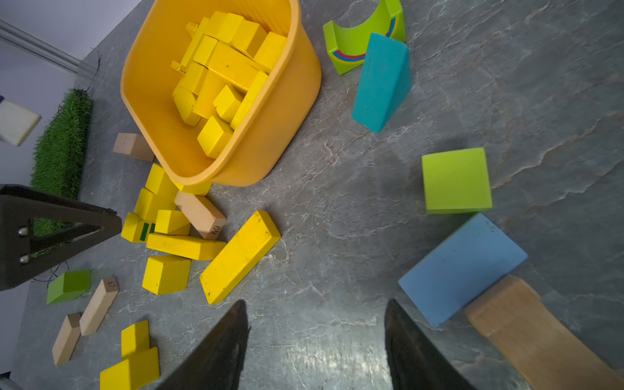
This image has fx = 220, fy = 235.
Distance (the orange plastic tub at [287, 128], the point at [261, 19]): 122 mm
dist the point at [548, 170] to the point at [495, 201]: 30 mm
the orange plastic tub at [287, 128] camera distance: 187 mm
